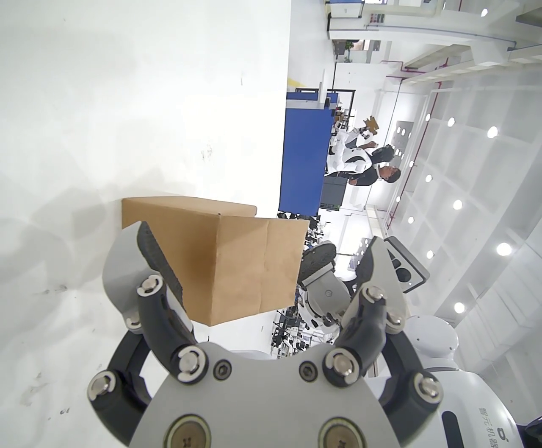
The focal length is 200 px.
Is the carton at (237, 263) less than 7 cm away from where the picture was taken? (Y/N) N.
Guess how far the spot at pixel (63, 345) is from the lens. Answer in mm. Roughly 120 mm.
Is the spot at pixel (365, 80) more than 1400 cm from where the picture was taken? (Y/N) N.
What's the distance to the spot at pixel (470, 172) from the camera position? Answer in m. Roughly 4.446 m.
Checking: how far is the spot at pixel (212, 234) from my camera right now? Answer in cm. Roughly 12.6 cm.
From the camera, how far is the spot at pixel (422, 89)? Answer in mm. Roughly 5751 mm.
